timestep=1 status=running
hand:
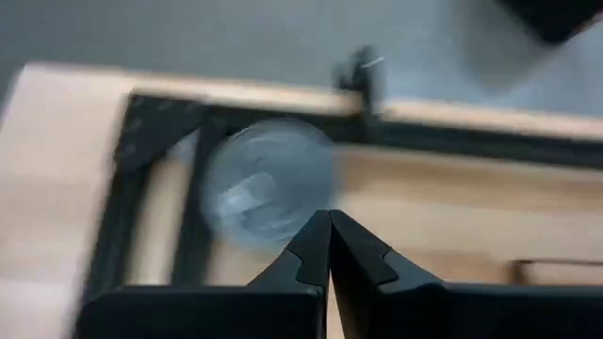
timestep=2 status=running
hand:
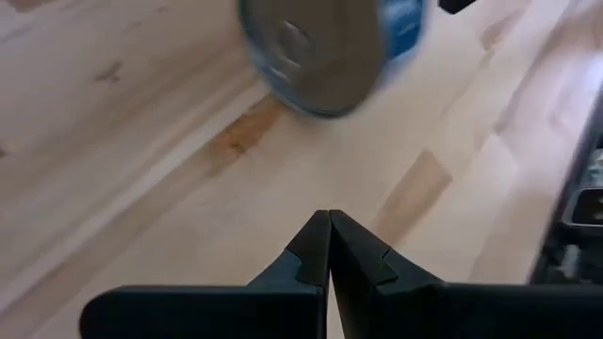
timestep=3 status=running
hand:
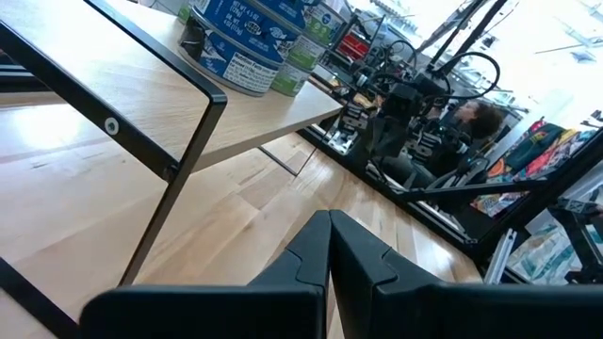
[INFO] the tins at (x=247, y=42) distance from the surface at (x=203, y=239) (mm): 190
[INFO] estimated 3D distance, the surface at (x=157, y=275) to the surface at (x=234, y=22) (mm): 205
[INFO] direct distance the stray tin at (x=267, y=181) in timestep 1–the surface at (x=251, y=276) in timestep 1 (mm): 68
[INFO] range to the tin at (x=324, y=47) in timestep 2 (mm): 118
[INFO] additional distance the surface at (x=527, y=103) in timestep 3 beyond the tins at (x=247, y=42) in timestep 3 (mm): 3854
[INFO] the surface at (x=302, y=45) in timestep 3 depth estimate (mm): 302
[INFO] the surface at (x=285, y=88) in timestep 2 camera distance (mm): 145
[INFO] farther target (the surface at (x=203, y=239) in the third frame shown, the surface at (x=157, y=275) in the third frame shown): surface at (x=203, y=239) in the third frame shown
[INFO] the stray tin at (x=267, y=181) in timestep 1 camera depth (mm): 218
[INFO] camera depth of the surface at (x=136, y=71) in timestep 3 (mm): 169
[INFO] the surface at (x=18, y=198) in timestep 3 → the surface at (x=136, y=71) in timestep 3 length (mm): 159
